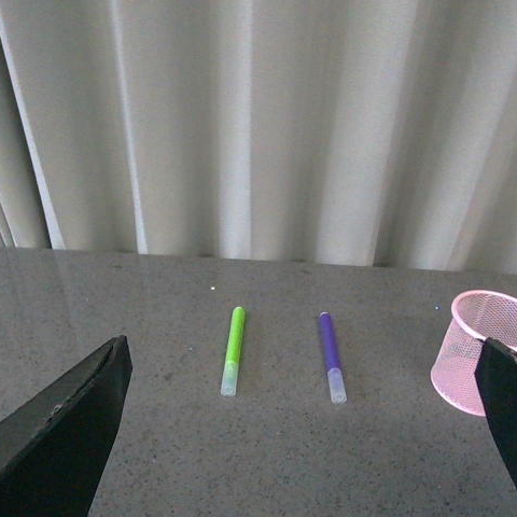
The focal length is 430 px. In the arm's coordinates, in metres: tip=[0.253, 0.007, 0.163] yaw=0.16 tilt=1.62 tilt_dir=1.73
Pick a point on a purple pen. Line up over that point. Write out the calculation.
Purple pen: pixel (338, 395)
Where the gripper would land: below the picture
Offset right in the picture ≈ 0.080 m
Offset up in the picture ≈ 0.248 m
Picture right, in the arm's axes = (cos(yaw), sin(yaw)) = (cos(0.16), sin(0.16)) = (0.987, 0.159)
Picture up, in the arm's axes = (-sin(yaw), cos(yaw)) = (-0.159, 0.987)
Move = offset right × picture right + offset up × picture up = 0.080 × (0.987, 0.159) + 0.248 × (-0.159, 0.987) = (0.040, 0.257) m
New position = tip + move = (0.253, 0.007) + (0.040, 0.257) = (0.293, 0.264) m
Length of the move = √(0.040² + 0.257²) = 0.260 m
Already lined up (within 0.02 m)? 0.260 ≥ 0.02, so no
